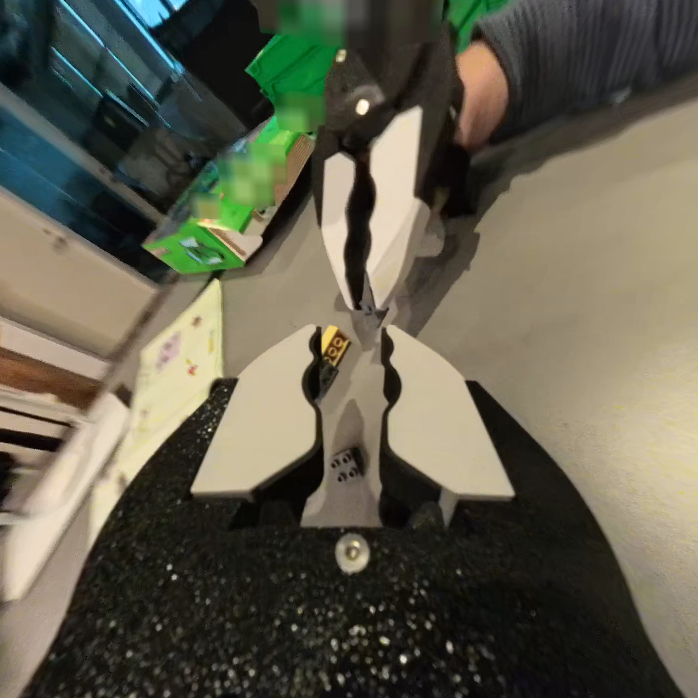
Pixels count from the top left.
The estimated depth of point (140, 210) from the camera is 126.2 inches.
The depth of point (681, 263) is 5.0 inches.
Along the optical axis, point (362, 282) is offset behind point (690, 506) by 3.3 inches.
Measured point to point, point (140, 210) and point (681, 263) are 165.1 inches apart.
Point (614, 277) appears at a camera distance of 5.4 inches.
